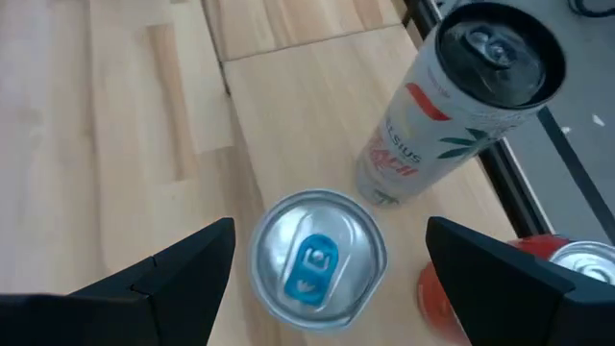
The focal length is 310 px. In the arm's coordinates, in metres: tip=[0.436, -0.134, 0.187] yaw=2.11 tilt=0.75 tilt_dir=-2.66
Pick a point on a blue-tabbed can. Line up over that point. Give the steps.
Blue-tabbed can: at (317, 261)
Going straight down, the gripper lands at: (331, 234)
Gap right in the picture ≈ -0.006 m
Gap up in the picture ≈ -0.009 m
Picture right, in the arm's axes = (cos(yaw), sin(yaw)) = (cos(2.11), sin(2.11)) = (-0.513, 0.858)
Picture up, in the arm's axes = (-sin(yaw), cos(yaw)) = (-0.858, -0.513)
Move = gap right × picture right + gap up × picture up = -0.006 × (-0.513, 0.858) + (-0.009) × (-0.858, -0.513) = (0.011, -0.001) m
Target = tip + move = (0.436, -0.134) + (0.011, -0.001) = (0.447, -0.135) m
Distance to move = √(0.011² + (-0.001)²) = 0.011 m
Already lined up (within 0.02 m)? 0.011 < 0.02, so yes
